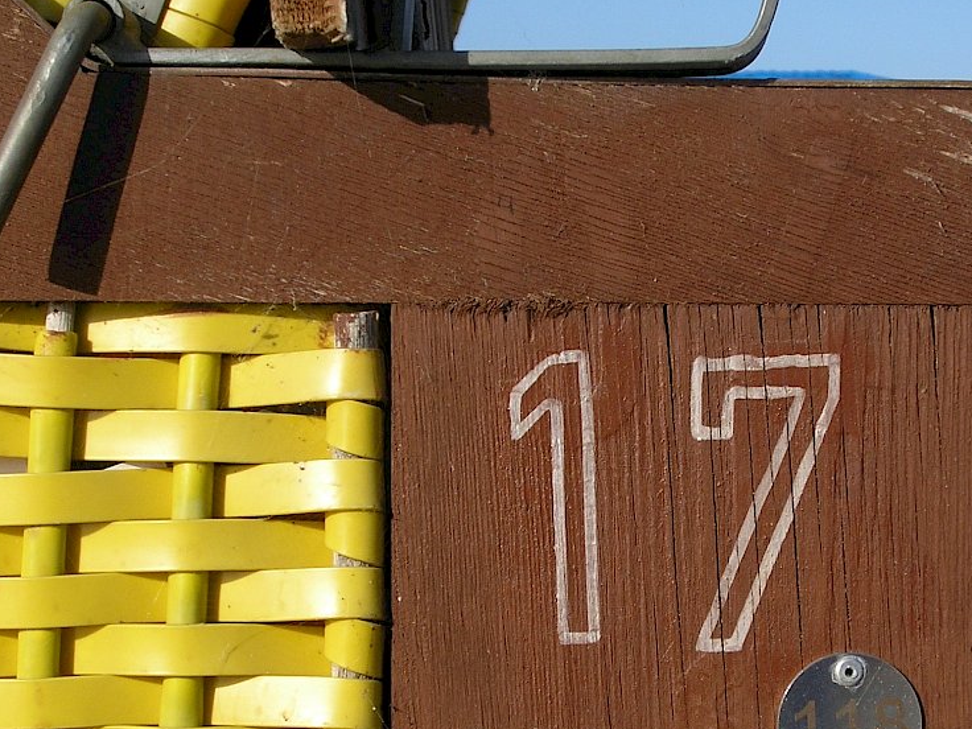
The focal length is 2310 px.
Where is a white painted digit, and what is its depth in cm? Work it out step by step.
Position in the image: (766, 482)
Edge pixels: (732, 651), (777, 357)
Size in the image = √((777 - 732)² + (651 - 357)²) = 297 px
Real size ≈ 7.1 cm
Depth = focal length × real size / size in the image = 2310 × 7.1 / 297 = 55.2 cm
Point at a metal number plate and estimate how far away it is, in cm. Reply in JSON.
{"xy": [851, 725], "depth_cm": 55.0}
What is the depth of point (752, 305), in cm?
54.9
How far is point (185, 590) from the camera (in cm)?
54.1
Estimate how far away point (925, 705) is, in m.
0.552
